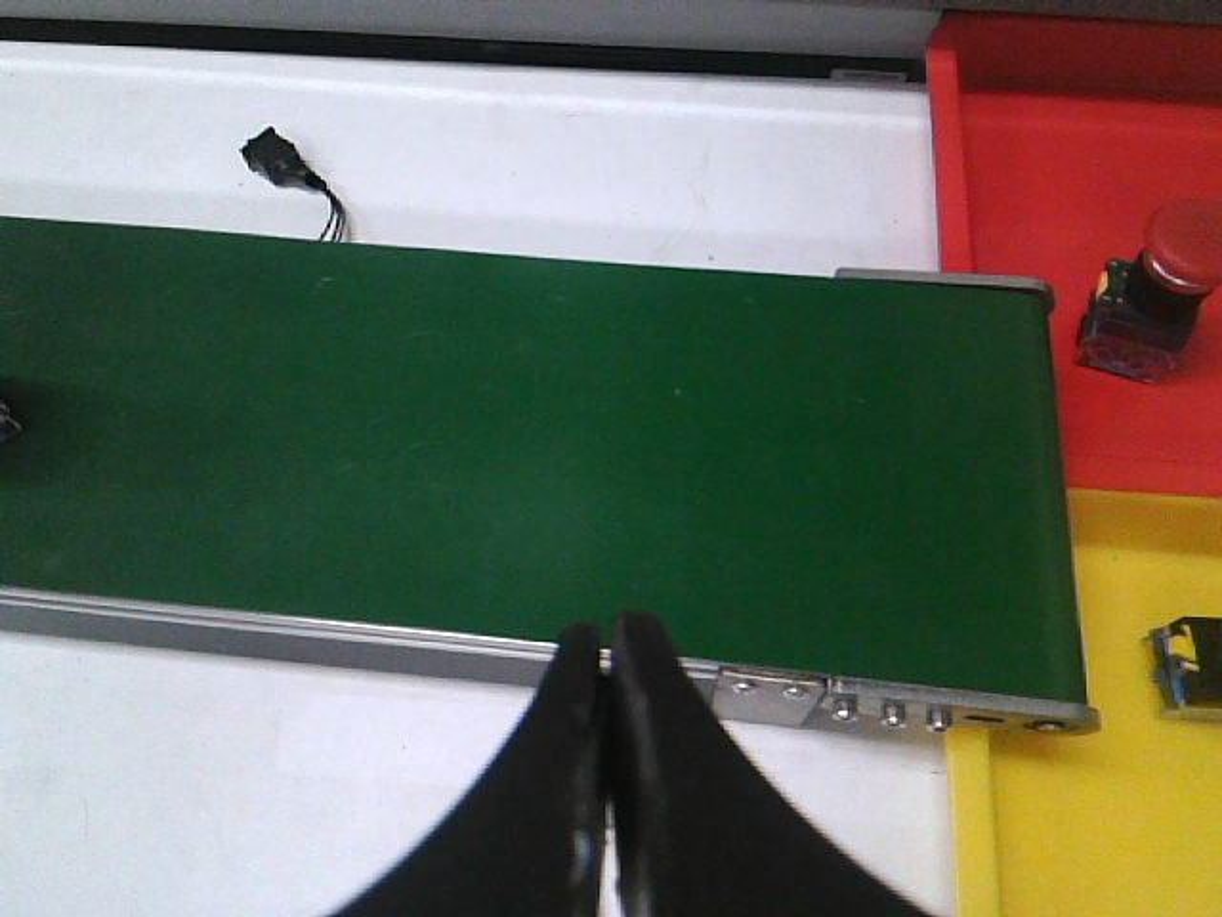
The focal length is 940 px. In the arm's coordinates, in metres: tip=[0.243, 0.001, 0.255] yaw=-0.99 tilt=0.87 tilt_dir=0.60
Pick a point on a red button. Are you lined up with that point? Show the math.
Red button: at (1186, 228)
Going straight down, the gripper lands at: (643, 869)
Offset right in the image ≈ 0.205 m
Offset up in the image ≈ 0.203 m
Image right, in the arm's axes = (cos(yaw), sin(yaw)) = (cos(-0.99), sin(-0.99)) = (0.549, -0.836)
Image up, in the arm's axes = (-sin(yaw), cos(yaw)) = (0.836, 0.549)
Move = offset right · image right + offset up · image up = 0.205 · (0.549, -0.836) + 0.203 · (0.836, 0.549) = (0.282, -0.060) m
Target = tip + move = (0.243, 0.001) + (0.282, -0.060) = (0.525, -0.059) m
Distance to move = √(0.282² + (-0.060)²) = 0.288 m
Lined up (within 0.02 m)? 0.288 ≥ 0.02, so no
